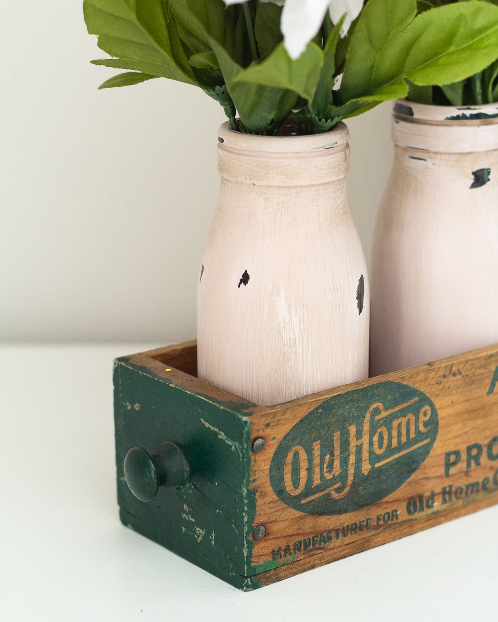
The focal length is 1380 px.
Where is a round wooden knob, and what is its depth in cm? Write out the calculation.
Location: (155, 470)
Edges: (125, 479), (186, 460)
Size in pixels = sqrt((186 - 125)^2 + (479 - 460)^2) = 64 px
True size ≈ 2.5 cm
Distance from the camera = focal length * true size / size in pixels = 1380 * 2.5 / 64 = 53.9 cm
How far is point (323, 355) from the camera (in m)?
0.547
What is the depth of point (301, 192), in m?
0.534
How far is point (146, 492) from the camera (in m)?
0.541
